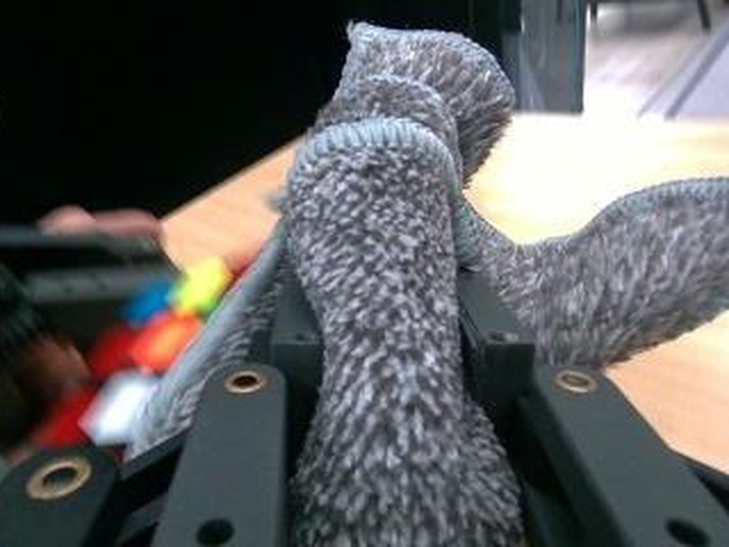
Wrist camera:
Operator: The spot at column 304, row 35 vs the spot at column 716, row 441: is the first one farther from the camera? Reply YES or NO.
Robot: YES
Operator: Tell me the distance from the camera to the spot at column 231, row 420.
Robot: About 2.4 in
Operator: distance from camera to the spot at column 281, row 381?
Robot: About 2.7 in
